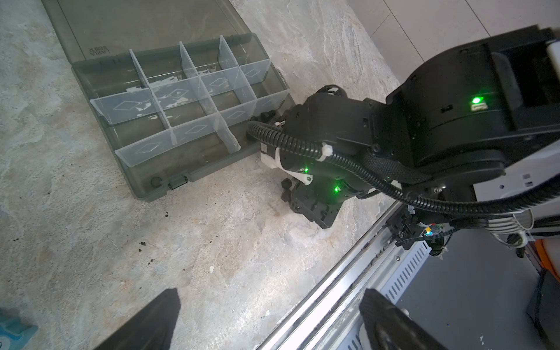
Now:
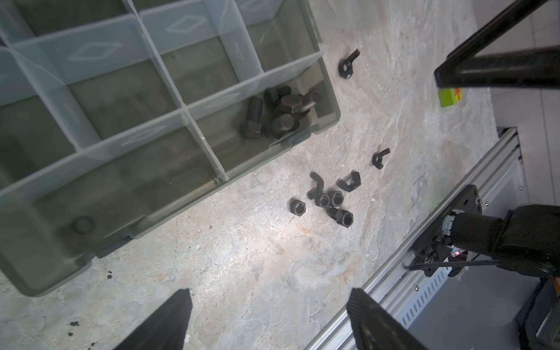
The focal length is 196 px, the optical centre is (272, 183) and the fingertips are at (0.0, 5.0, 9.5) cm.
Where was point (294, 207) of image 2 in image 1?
[284, 184]
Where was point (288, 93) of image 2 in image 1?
[274, 114]
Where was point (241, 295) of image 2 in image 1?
[250, 242]
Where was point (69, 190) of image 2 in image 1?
[152, 163]
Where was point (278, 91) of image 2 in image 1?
[268, 113]
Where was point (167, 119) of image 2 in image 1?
[209, 118]
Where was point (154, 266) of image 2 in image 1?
[193, 212]
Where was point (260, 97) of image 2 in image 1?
[257, 117]
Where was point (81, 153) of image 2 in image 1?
[169, 129]
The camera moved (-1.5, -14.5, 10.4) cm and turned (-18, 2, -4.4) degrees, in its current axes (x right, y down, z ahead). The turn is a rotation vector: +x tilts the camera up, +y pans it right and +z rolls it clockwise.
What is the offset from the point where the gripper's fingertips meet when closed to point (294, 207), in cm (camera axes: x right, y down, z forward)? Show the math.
Match in image 1: (284, 184)
Lens distortion: small
With the camera's turn undone = (284, 184) rotated by (18, -2, 4.4) degrees = (280, 121)
Disparity in y = 121 - 207 = -86 px
Pixels from centre = 121 - 183 = -62 px
Depth = (focal length * move down - pixels from centre * move ahead) / disparity = (196 * (-14.5) - (-62) * 10.4) / (-86) = (-2842 - (-644.8)) / (-86) = -2197.2 / (-86) = 25.5 cm
Right of the camera: about 2.9 cm
Down from the camera: about 2.9 cm
Offset = (right, down, depth) - fingertips = (2.9, 2.9, 25.5) - (0.0, 5.0, 9.5) = (2.9, -2.1, 16.0) cm
Between the fingers? no
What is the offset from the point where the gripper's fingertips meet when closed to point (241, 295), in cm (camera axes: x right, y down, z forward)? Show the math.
Match in image 1: (250, 242)
Lens distortion: small
With the camera's turn undone = (250, 242) rotated by (18, -2, 4.4) degrees = (242, 177)
Disparity in y = 177 - 295 = -118 px
Pixels from centre = 177 - 183 = -6 px
Depth = (focal length * move down - pixels from centre * move ahead) / disparity = (196 * (-14.5) - (-6) * 10.4) / (-118) = (-2842 - (-62.4)) / (-118) = -2779.6 / (-118) = 23.6 cm
Right of the camera: about -3.6 cm
Down from the camera: about 12.5 cm
Offset = (right, down, depth) - fingertips = (-3.6, 12.5, 23.6) - (0.0, 5.0, 9.5) = (-3.6, 7.5, 14.1) cm
Between the fingers? no
